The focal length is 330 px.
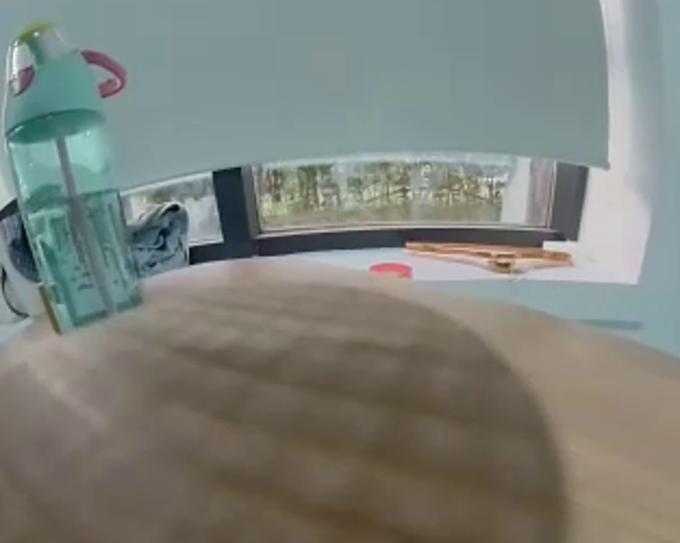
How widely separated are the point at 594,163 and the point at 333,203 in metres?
0.68

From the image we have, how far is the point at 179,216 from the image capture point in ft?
2.74

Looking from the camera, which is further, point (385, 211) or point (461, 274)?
point (385, 211)

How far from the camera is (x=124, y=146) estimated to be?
0.76 meters

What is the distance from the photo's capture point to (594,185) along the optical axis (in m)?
0.77

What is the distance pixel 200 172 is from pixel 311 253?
342 millimetres

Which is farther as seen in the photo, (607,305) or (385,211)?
(385,211)

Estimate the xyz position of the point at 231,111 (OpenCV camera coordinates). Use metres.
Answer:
(-0.236, -0.372, 0.736)

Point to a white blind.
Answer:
(287, 3)

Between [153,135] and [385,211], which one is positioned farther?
[385,211]

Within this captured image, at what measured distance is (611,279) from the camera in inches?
25.42

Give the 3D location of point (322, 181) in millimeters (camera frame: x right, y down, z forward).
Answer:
(-48, -260, 978)

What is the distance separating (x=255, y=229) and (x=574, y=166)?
87.8 cm

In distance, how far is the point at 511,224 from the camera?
946 millimetres

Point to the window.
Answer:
[398,187]

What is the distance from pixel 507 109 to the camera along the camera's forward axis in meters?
0.69

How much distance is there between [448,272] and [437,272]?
0.079 ft

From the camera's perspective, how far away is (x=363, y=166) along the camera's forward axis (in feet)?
3.22

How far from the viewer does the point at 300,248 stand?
0.90 metres
